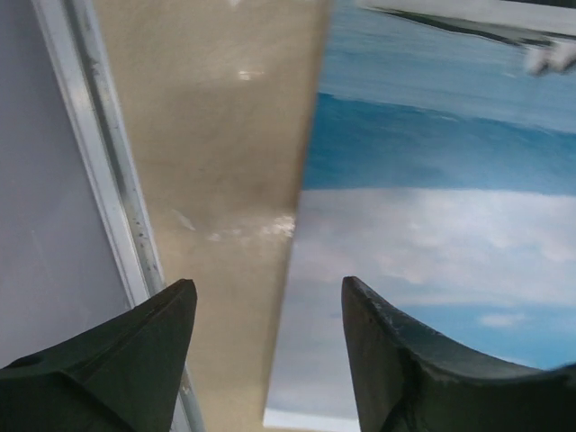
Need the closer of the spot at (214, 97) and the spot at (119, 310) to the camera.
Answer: The spot at (214, 97).
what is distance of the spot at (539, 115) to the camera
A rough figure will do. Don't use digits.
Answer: Sixteen centimetres.
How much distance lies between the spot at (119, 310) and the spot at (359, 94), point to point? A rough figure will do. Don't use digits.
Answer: Seventeen centimetres.
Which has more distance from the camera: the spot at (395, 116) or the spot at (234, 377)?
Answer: The spot at (234, 377).
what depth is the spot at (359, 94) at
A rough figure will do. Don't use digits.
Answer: Sixteen centimetres.
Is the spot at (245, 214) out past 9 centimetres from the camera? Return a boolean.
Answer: True
